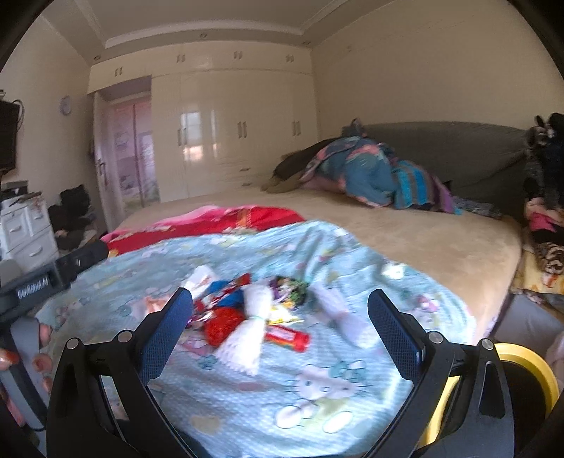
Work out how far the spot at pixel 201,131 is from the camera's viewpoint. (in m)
2.450
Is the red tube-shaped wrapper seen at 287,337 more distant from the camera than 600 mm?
no
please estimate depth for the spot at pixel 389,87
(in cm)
168.1
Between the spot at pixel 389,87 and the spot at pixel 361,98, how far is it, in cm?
46.1
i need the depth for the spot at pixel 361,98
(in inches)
82.7
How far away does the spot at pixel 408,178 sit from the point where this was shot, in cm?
102.0
